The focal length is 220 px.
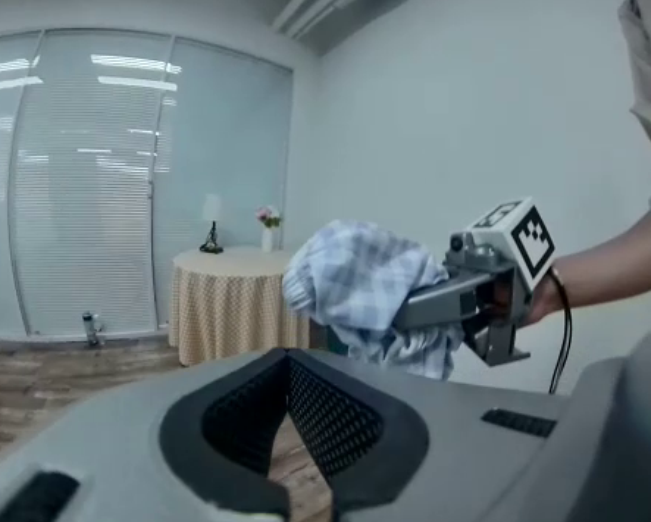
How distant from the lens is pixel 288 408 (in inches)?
3.90

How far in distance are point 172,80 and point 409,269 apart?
1.94m

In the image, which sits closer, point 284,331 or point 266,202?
point 284,331

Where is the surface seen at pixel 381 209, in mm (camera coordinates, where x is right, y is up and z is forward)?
(370, 331, 1433)

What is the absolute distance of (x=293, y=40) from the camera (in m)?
1.51

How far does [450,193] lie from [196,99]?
1.80 m

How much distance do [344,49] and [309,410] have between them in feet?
7.63

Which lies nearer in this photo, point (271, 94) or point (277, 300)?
point (277, 300)

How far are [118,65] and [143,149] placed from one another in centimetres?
69.5

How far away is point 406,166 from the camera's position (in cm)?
126.0

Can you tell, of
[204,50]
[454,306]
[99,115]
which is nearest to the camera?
[454,306]

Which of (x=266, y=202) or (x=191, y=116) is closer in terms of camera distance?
(x=191, y=116)

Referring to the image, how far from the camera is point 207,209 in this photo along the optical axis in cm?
123.3

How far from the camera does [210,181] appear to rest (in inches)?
56.60

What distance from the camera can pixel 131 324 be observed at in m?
1.26

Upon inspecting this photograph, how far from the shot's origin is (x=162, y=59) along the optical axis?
3.133 ft

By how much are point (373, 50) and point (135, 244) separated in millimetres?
2251

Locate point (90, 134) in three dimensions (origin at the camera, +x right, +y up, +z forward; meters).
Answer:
(-1.505, 0.817, 0.816)

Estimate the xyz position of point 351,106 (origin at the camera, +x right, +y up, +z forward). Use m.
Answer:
(0.243, 1.186, 1.509)

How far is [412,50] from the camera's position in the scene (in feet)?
3.45

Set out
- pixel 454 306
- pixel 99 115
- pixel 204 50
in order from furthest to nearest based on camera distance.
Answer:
pixel 204 50 > pixel 99 115 > pixel 454 306

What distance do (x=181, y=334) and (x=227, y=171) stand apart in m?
1.21

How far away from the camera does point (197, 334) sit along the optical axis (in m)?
0.98
